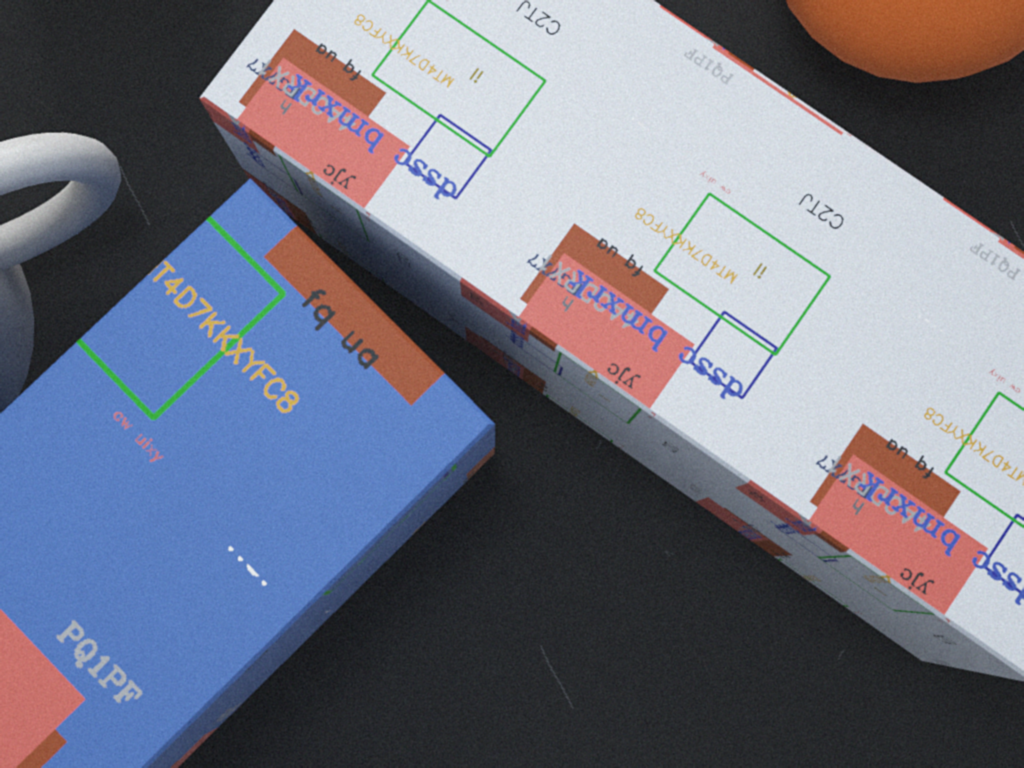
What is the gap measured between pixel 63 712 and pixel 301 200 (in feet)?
0.394

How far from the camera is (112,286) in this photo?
36.1 cm

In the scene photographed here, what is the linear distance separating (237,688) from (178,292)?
0.081 meters

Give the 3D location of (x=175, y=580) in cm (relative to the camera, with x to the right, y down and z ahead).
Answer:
(-6.4, 3.8, 28.1)

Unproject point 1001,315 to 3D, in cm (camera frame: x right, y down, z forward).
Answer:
(9.6, -1.3, 28.7)

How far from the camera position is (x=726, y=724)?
13.76 inches

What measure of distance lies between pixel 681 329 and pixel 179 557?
0.349ft

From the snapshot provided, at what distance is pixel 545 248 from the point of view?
287 mm

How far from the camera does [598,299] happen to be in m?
0.286

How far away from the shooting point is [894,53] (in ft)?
1.080

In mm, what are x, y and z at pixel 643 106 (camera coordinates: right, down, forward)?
(26, -55, 291)

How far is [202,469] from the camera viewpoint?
0.284 metres

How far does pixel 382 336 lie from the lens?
0.944ft

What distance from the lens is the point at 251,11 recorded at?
1.216 feet

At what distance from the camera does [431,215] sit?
288 mm

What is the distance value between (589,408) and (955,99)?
0.128 metres

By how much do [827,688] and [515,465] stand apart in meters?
0.092

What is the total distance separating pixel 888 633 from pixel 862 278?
10.1 centimetres
